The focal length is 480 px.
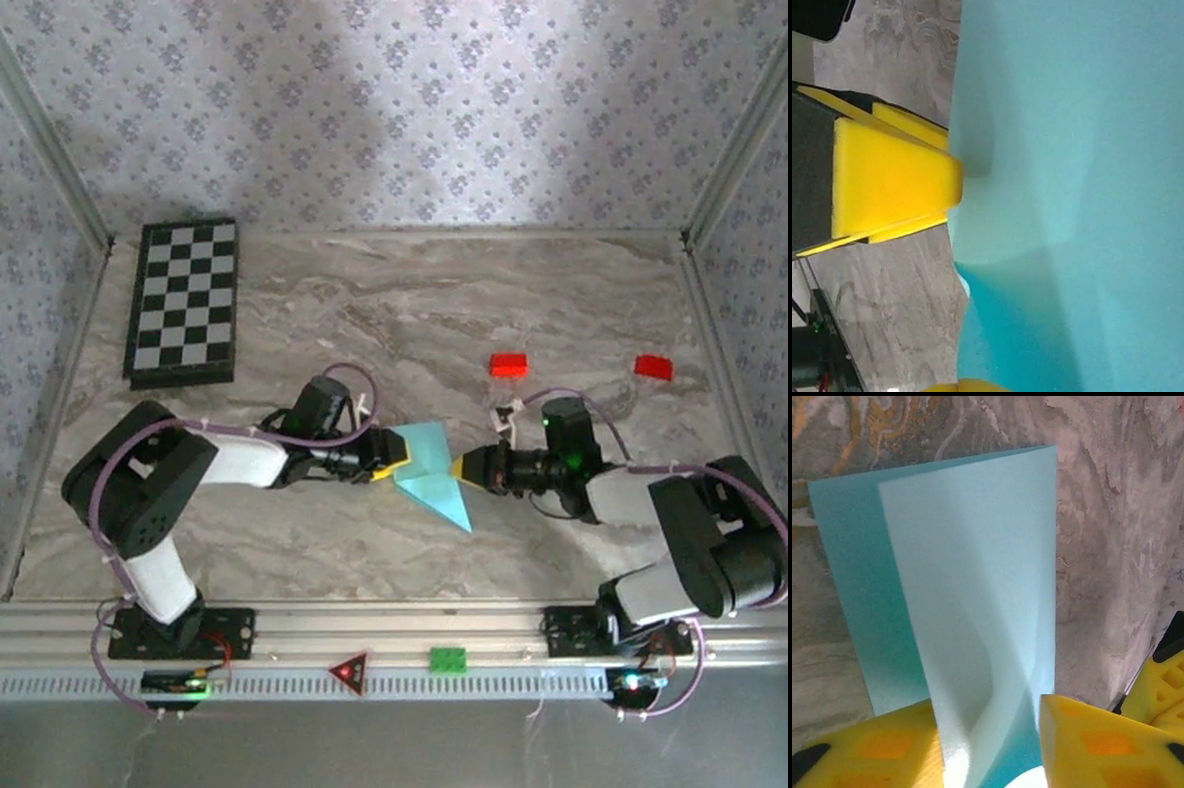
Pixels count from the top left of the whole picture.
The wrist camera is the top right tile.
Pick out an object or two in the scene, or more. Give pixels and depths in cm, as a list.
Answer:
- paper [1110,176]: 12.3 cm

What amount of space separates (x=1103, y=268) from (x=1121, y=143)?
0.032 meters

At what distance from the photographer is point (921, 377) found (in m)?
0.266

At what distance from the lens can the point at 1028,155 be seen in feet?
0.475

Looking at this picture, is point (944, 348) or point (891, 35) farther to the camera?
point (891, 35)

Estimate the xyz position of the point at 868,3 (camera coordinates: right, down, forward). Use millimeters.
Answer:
(-96, -155, 383)

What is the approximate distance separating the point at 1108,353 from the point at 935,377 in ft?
0.497

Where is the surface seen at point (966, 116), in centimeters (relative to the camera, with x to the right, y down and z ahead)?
(-0.8, -2.8, 17.0)

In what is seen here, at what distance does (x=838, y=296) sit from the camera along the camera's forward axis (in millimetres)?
461

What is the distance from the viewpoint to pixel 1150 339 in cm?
11.2

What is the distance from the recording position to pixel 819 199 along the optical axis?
0.135m

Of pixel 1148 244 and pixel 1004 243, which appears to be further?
pixel 1004 243

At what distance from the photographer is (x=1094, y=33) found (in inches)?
5.18

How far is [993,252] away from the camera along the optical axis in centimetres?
15.1

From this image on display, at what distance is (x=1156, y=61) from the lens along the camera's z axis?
0.383 ft

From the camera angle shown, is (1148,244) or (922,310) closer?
(1148,244)

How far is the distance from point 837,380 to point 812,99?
0.353 m

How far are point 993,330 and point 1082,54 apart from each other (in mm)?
85
